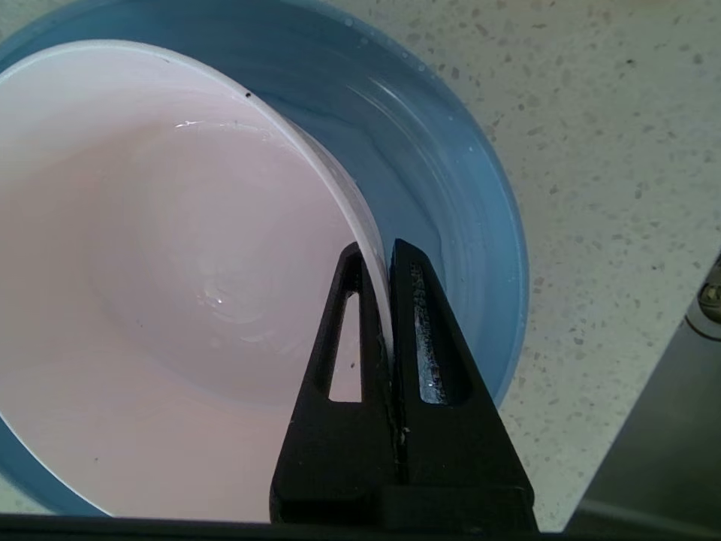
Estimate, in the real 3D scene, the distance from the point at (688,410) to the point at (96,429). Roughly 557 millimetres in a straight line.
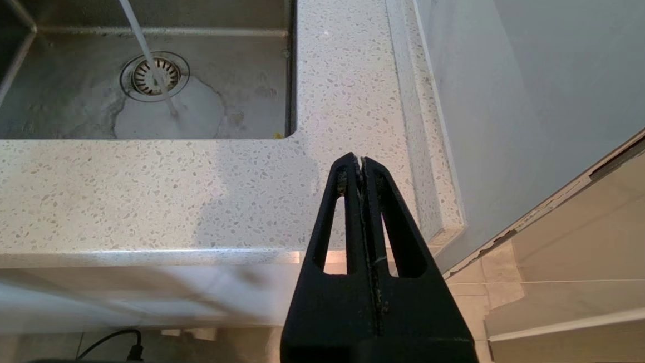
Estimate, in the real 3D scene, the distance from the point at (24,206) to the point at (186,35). Roughly 440 millimetres in a straight line.
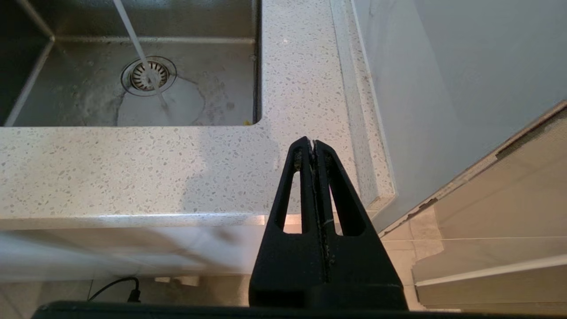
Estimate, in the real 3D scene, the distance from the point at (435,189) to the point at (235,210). Roughly 177 millimetres in a straight line.
